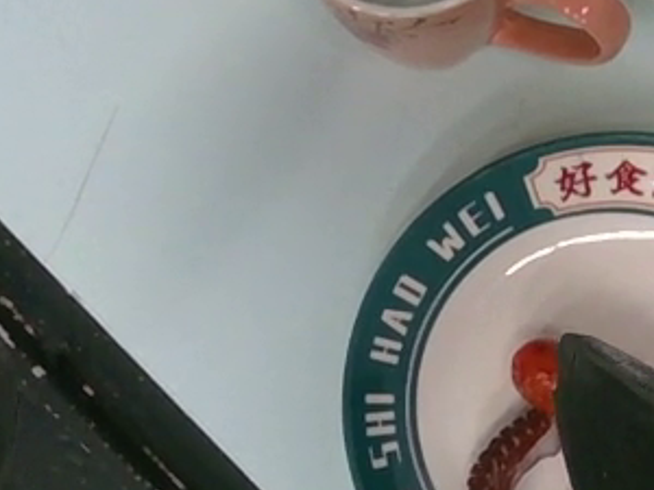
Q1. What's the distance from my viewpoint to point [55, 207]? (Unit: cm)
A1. It's about 41.0 centimetres away.

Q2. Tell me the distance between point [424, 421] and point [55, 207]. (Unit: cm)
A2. 18.5 centimetres or so.

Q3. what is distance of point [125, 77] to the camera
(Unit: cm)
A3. Roughly 41.2 centimetres.

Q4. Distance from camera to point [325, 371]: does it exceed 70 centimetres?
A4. No

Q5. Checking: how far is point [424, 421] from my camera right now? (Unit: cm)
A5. About 36.0 centimetres.

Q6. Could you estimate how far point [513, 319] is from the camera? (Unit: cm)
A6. That's 36.2 centimetres.

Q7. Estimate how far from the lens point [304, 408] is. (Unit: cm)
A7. Approximately 38.0 centimetres.

